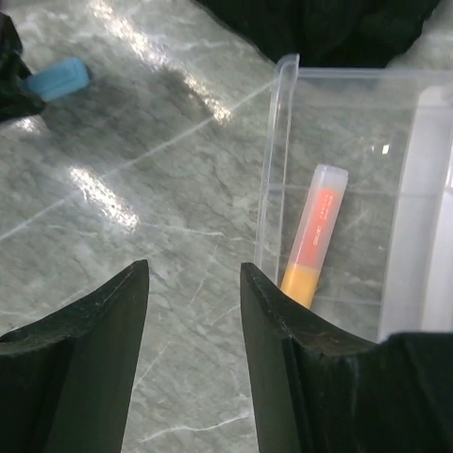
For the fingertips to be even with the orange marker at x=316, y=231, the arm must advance 3.3 inches.
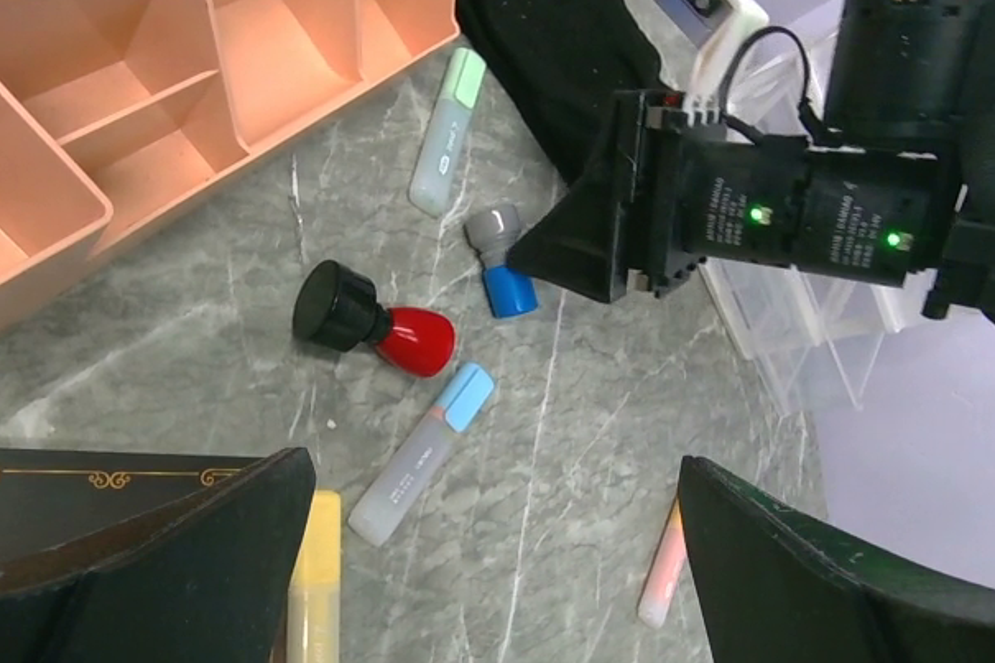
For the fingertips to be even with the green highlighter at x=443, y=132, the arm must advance 11.0 inches.
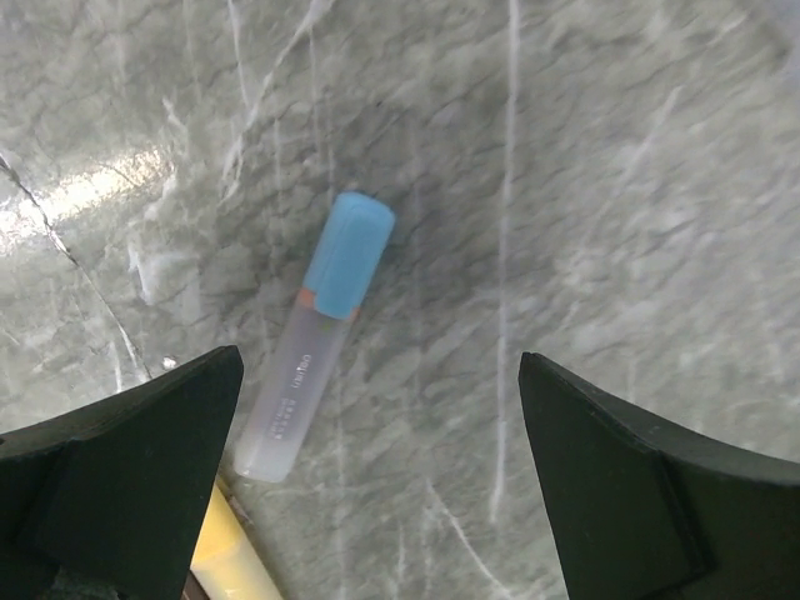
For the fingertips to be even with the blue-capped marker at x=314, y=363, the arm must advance 0.7 inches.
